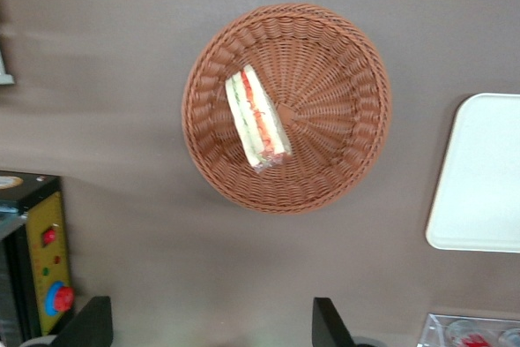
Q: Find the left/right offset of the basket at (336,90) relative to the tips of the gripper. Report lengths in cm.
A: right: 15.6
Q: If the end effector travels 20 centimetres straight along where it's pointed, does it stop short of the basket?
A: yes
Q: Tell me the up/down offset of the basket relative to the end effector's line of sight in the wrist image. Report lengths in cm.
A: up: 14.4
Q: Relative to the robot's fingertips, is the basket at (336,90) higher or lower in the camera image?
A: higher
